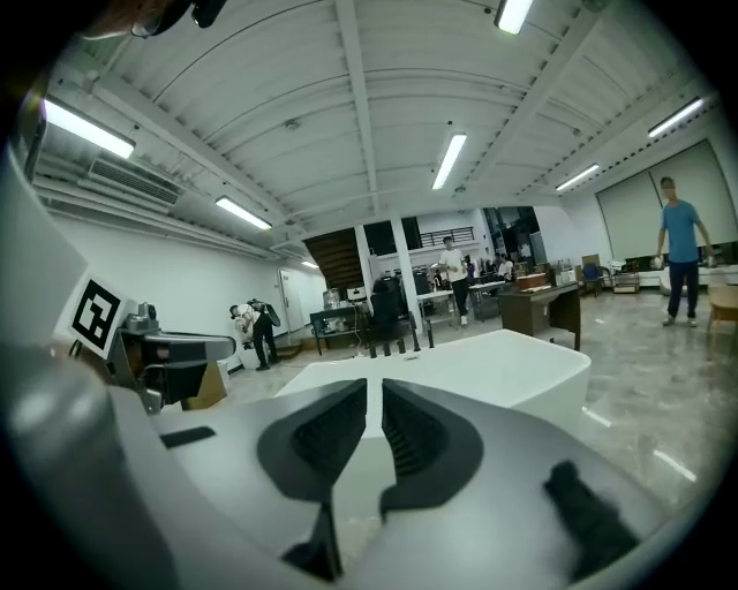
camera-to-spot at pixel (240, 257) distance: 3.68 m
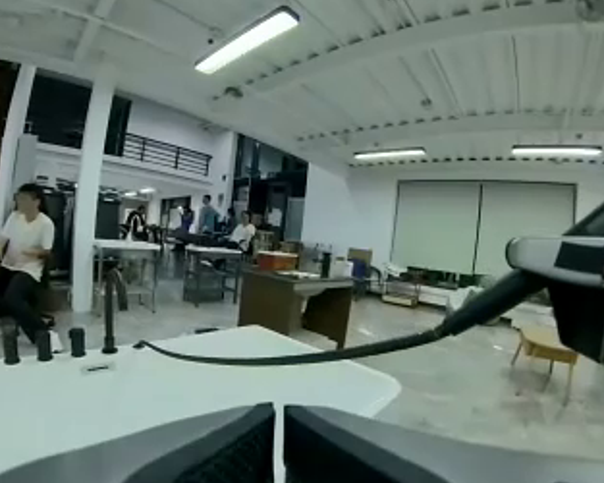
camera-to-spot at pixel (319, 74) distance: 2.82 m
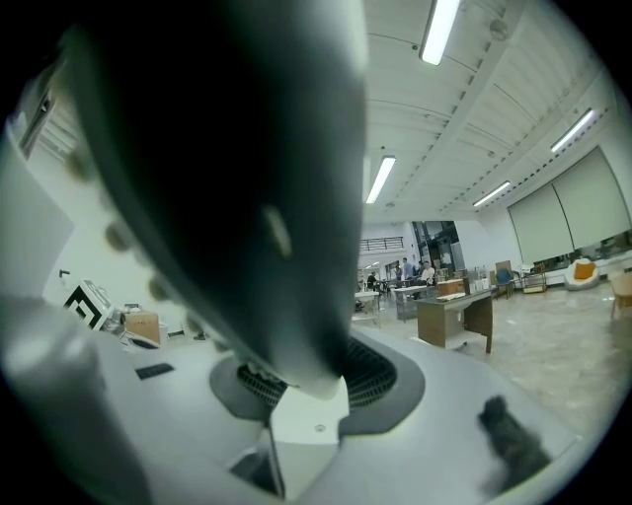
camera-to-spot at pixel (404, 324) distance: 2.90 m
